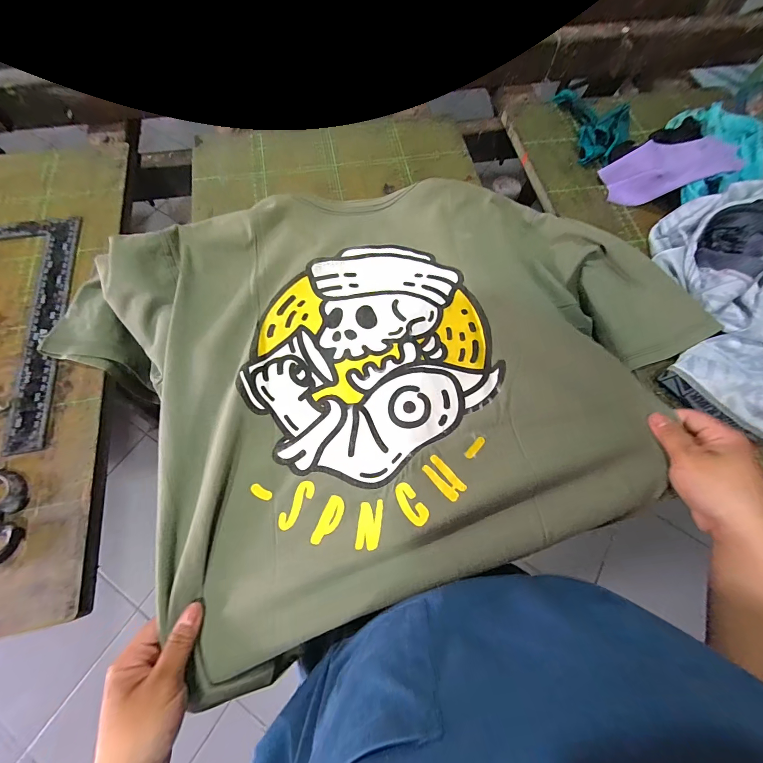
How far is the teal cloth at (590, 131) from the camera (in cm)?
49.3
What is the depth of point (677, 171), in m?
0.413
